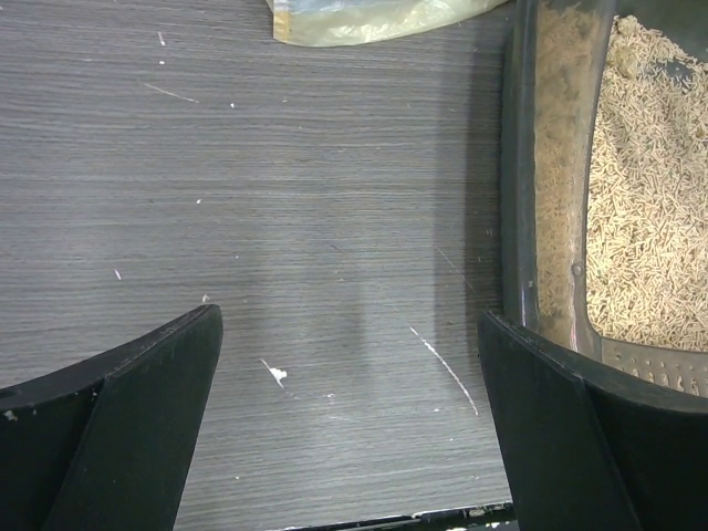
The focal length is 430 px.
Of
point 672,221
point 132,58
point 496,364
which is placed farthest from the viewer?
point 672,221

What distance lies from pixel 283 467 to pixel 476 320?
0.167 meters

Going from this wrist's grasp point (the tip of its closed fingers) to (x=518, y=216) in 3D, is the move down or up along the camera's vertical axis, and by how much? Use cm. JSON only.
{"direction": "up", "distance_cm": 4.9}

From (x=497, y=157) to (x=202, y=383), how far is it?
11.19 inches

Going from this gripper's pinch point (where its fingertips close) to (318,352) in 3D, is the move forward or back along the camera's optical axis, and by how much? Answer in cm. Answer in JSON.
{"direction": "forward", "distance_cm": 14.3}

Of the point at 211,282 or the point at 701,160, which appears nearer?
the point at 211,282

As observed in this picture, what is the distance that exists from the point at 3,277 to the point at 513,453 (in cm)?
30.2

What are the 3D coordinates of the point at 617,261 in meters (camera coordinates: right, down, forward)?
(0.197, -0.004, 0.321)

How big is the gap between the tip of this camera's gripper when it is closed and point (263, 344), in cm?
15.3

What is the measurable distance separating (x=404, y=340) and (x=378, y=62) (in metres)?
0.208

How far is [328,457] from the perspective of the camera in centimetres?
28.5

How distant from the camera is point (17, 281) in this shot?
265 mm

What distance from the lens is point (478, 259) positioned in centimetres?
32.1

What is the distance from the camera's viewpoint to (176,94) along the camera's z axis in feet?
0.972

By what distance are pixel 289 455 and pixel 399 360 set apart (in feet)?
0.316

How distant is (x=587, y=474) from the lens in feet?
0.262

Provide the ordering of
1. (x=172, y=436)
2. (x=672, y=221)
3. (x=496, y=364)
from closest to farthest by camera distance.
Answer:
(x=172, y=436)
(x=496, y=364)
(x=672, y=221)

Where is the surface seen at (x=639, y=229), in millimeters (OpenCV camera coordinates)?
(219, -29, 328)

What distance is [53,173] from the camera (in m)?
0.276

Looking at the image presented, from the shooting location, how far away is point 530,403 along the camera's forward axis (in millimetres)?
106

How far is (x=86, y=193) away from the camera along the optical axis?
27.8cm

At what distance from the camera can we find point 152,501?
9.8 centimetres

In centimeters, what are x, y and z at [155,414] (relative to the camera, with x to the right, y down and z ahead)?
(-4.6, 3.4, 10.0)

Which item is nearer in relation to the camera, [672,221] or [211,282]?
[211,282]

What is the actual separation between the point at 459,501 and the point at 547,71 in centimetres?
28.9

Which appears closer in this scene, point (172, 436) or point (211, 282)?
point (172, 436)

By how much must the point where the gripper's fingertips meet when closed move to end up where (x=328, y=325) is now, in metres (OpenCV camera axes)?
(-0.016, 0.023, 0.146)
